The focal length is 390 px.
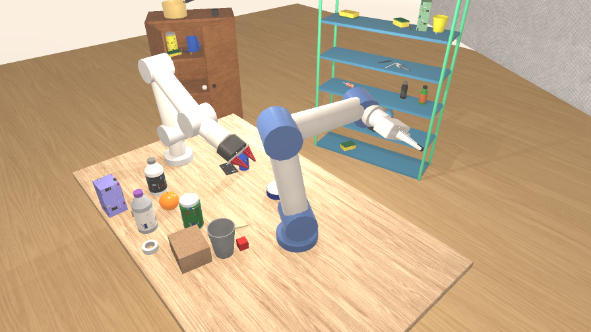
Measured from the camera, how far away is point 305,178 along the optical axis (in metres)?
1.61

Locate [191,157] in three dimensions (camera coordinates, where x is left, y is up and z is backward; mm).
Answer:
(448, 36, -1703)

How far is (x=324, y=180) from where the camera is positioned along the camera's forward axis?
160.0 centimetres

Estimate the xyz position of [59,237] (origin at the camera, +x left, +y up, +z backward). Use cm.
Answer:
(136.9, -41.5, -229.1)

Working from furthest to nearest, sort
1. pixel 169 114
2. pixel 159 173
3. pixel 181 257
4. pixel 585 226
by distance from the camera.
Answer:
pixel 585 226, pixel 169 114, pixel 159 173, pixel 181 257

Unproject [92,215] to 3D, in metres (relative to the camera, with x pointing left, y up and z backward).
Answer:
(1.263, -0.305, -2.449)

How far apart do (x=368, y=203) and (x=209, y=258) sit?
61.3 centimetres

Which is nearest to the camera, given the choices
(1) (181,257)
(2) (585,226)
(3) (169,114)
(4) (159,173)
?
(1) (181,257)

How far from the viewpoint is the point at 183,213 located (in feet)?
4.29

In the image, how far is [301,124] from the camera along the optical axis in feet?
3.60

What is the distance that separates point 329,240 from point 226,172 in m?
0.56

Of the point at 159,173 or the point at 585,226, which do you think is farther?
the point at 585,226

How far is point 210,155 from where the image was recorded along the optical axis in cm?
174.6

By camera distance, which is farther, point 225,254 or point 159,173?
point 159,173

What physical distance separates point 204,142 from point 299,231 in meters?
0.81

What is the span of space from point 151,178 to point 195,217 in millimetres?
279

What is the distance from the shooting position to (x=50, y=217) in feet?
7.98

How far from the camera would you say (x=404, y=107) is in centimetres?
258.6

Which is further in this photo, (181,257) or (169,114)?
(169,114)

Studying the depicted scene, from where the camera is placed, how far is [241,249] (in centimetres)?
127.9

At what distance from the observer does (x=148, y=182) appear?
1490 mm

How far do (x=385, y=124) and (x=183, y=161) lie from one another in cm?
86.9

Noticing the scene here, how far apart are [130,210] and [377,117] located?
3.032 feet
